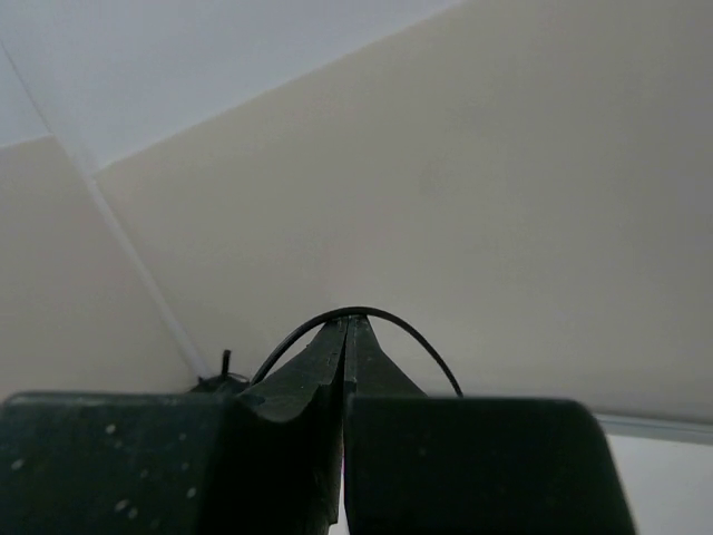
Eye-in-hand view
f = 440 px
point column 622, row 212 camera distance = 0.460 m
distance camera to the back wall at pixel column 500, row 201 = 0.511 m
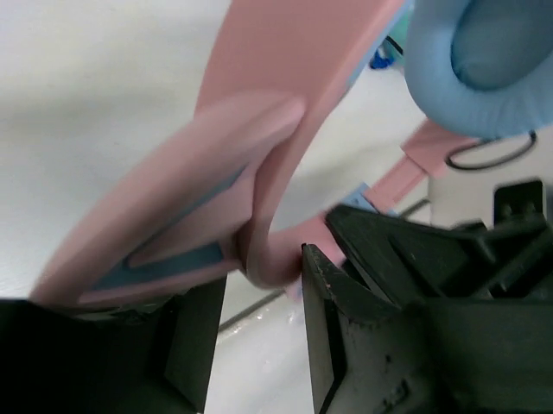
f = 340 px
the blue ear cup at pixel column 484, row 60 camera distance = 0.132 m
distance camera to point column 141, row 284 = 0.087 m
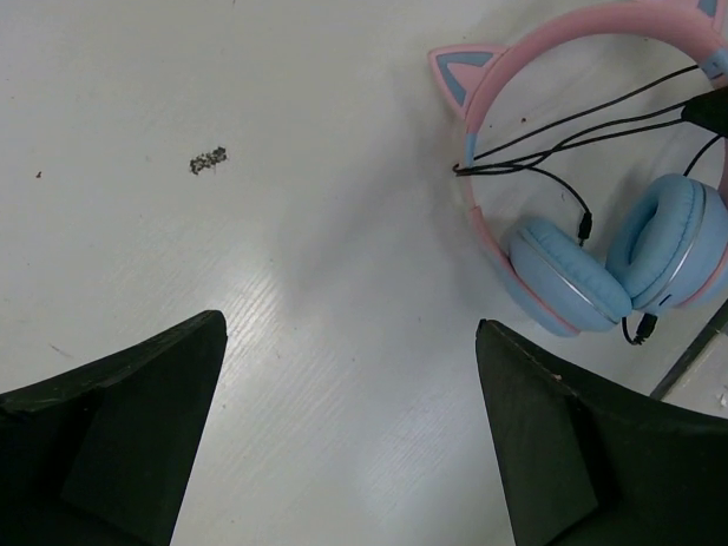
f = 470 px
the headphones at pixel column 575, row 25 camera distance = 0.283 m
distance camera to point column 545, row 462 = 0.092 m
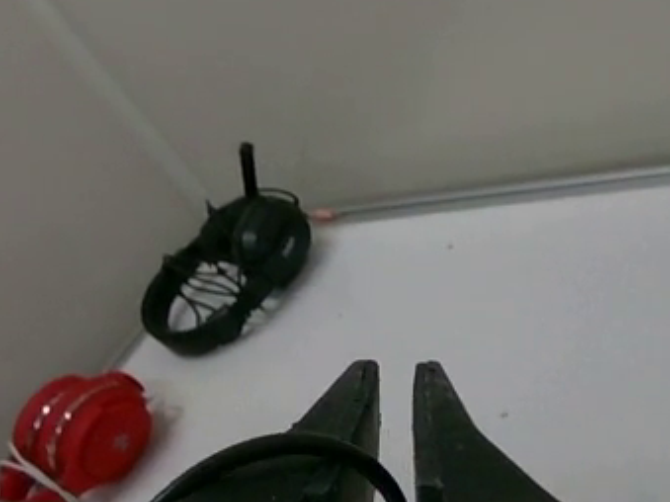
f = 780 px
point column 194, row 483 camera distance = 0.089 m
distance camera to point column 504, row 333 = 0.555 m
